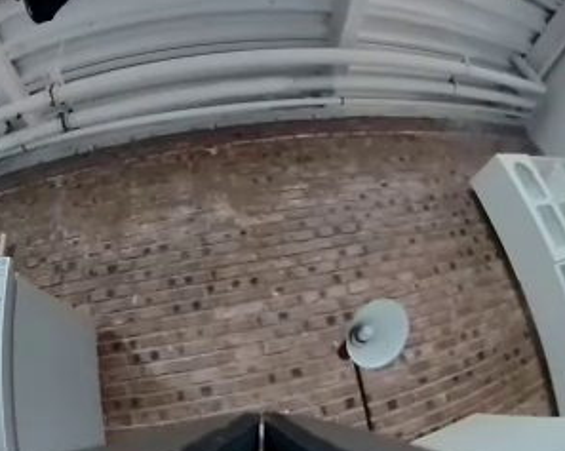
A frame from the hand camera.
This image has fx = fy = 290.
how much further back is the spot at <305, 263> compared to the lamp at <370, 339>
Report lengths in meters. Tell me briefly.

Something like 0.73 meters.

how much further back is the spot at <347, 136> compared to the spot at <326, 231>
Report lengths in meters. Tell me briefly.

Something like 0.37 meters.

Depth of the spot at <38, 276> from the viewer? Report lengths in meters. Tell me briefly.

1.07 meters.

